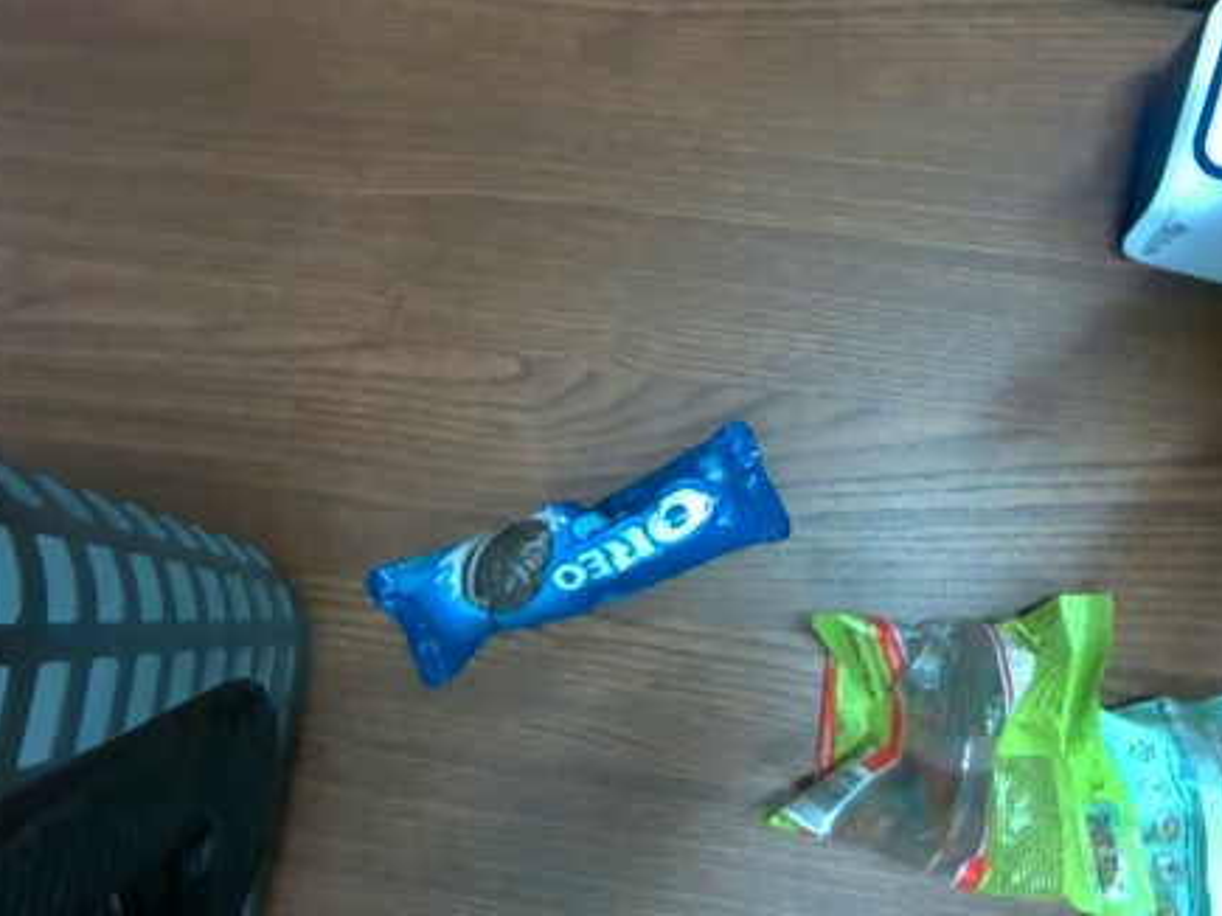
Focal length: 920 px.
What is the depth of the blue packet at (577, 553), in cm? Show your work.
Physical span ≈ 18.2 cm
Opposite edges: (403, 628), (765, 474)
Span in the image = √((765 − 403)² + (628 − 474)²) = 393 px
Depth = focal length × physical span / span in the image = 920 × 18.2 / 393 = 42.6 cm
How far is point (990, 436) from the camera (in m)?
0.469
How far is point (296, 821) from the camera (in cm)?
43.0
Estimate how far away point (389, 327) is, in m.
0.479
